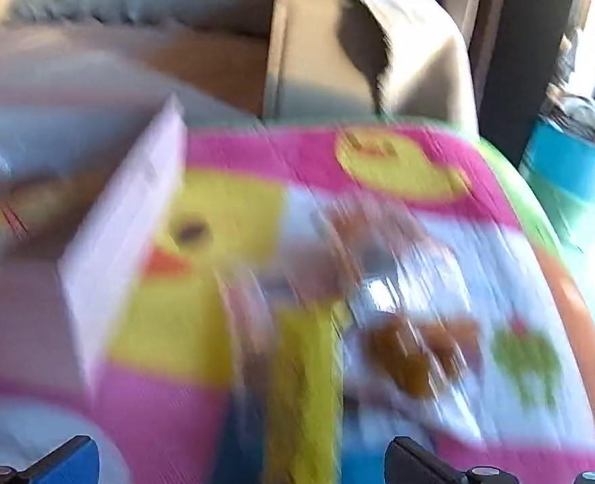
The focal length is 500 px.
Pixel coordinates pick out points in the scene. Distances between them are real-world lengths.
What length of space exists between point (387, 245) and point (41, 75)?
791 millimetres

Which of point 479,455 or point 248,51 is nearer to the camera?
point 479,455

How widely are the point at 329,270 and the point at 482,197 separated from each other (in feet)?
0.643

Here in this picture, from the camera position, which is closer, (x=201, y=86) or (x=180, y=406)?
(x=180, y=406)

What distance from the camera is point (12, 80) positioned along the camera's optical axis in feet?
2.532

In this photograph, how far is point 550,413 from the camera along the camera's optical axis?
0.227m

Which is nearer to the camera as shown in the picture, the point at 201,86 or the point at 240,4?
the point at 201,86

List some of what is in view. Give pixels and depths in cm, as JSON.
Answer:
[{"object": "long yellow snack packet", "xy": [296, 441], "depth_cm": 17.1}, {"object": "colourful play mat", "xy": [165, 407], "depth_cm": 20.1}, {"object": "teal bucket", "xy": [583, 178], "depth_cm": 115.7}, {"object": "pink cardboard box", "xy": [125, 203], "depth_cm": 23.0}]

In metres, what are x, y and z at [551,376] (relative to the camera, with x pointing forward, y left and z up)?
(0.249, -0.145, -0.069)

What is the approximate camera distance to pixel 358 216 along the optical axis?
28.6 centimetres

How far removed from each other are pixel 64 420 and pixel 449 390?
0.172m

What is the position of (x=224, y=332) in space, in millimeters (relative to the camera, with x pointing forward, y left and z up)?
(244, 36, -45)

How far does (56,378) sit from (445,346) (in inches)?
7.10

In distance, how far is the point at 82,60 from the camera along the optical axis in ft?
2.807

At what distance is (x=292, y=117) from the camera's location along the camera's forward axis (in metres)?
0.719

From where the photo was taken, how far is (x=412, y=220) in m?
0.297

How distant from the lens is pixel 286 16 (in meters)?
0.643

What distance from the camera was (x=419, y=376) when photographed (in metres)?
0.212
